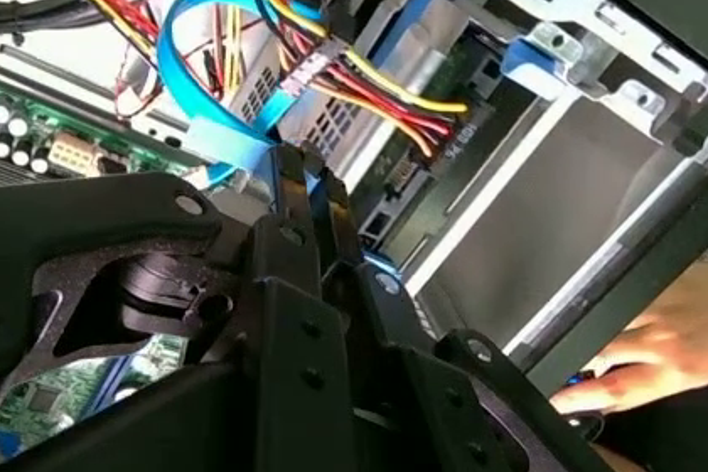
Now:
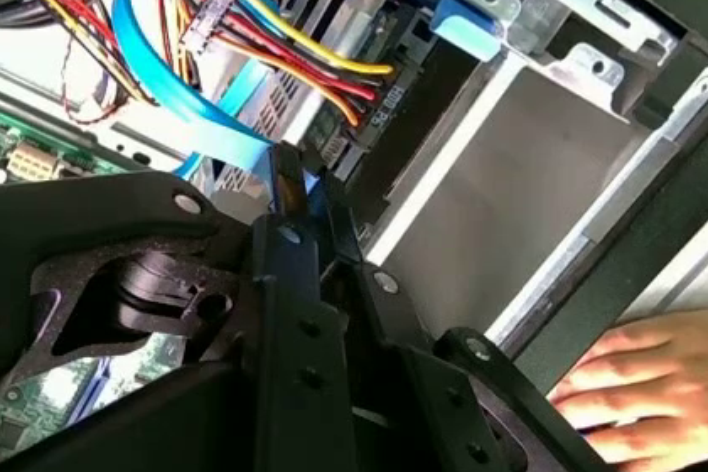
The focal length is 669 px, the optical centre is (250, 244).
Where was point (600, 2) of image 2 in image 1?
[656, 51]
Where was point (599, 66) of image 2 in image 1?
[644, 99]
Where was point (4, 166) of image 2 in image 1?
[44, 155]
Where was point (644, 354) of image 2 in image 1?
hidden
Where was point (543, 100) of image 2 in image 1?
hidden
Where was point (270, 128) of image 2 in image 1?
[333, 142]
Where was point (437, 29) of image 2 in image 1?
[508, 73]
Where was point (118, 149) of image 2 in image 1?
[151, 133]
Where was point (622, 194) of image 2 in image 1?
[655, 209]
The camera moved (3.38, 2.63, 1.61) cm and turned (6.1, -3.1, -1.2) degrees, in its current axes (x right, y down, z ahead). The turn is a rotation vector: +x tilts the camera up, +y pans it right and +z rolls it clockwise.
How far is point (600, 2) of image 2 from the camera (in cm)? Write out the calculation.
In image 1: (656, 51)
Lens distortion: small
Corrected for the turn = (656, 51) rotated by (-6.1, 3.1, 1.2) degrees = (700, 130)
Shift in y = 130 - 2 = 128 px
Pixels from centre = 130 - 244 = -114 px
Depth = (focal length × move down - pixels from centre × move ahead) / shift = (669 × 2.63 - (-114) × 1.61) / 128 = (1759.47 - (-183.54)) / 128 = 1943.01 / 128 = 15.2 cm
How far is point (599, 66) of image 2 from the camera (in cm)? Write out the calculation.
In image 1: (644, 99)
Lens distortion: small
Corrected for the turn = (644, 99) rotated by (-6.1, 3.1, 1.2) degrees = (689, 177)
Shift in y = 177 - 66 = 111 px
Pixels from centre = 177 - 244 = -67 px
Depth = (focal length × move down - pixels from centre × move ahead) / shift = (669 × 2.63 - (-67) × 1.61) / 111 = (1759.47 - (-107.87)) / 111 = 1867.34 / 111 = 16.8 cm
